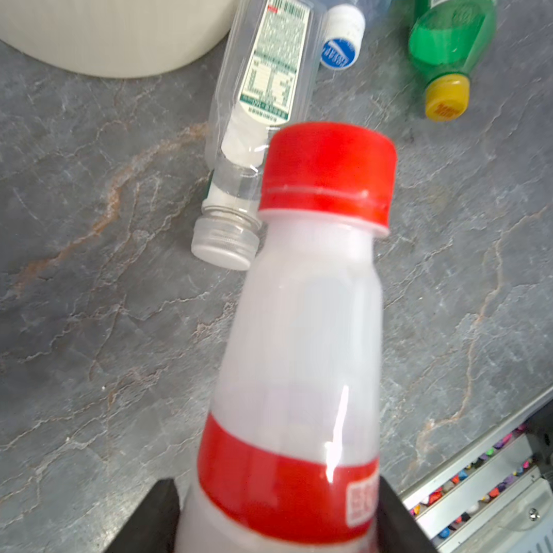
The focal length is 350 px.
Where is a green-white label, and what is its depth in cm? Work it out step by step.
Location: (267, 90)
Edge pixels: (250, 55), (300, 65)
Size in pixels = √((300 - 250)² + (65 - 55)²) = 51 px
Physical size ≈ 3.0 cm
Distance from the camera = focal length × physical size / size in pixels = 350 × 3.0 / 51 = 20.6 cm
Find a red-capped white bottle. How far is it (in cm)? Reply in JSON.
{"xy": [274, 550], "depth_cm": 6.4}
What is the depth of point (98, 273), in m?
0.224
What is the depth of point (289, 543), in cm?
6.4
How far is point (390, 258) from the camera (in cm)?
28.5
